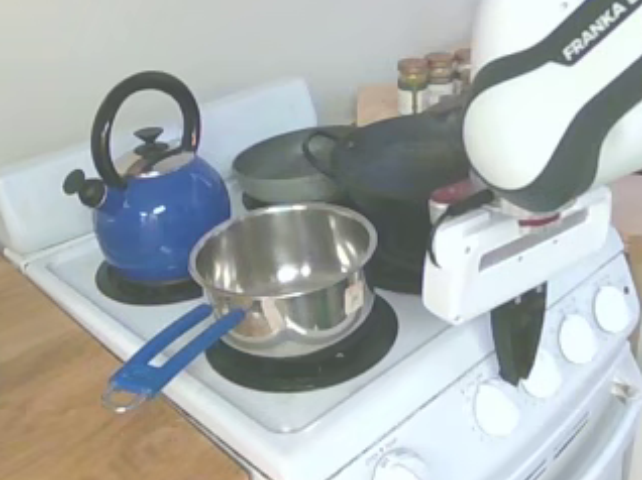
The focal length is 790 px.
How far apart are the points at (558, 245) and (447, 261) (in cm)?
12.4
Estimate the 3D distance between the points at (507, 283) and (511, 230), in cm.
4.5
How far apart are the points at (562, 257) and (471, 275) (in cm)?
11.2
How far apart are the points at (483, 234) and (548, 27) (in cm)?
16.2
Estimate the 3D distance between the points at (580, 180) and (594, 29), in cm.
9.2
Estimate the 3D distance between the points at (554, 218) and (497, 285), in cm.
7.0
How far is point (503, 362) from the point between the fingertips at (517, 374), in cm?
1.9
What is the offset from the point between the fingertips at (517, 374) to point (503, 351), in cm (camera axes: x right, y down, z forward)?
-1.5, -2.3, -1.1
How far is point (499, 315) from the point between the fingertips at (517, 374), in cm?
6.9
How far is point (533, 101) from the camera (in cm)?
45.8
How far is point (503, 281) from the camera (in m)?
0.631
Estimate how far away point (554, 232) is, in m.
0.661
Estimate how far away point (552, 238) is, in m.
0.658
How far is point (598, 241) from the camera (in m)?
0.699
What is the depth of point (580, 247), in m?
0.685
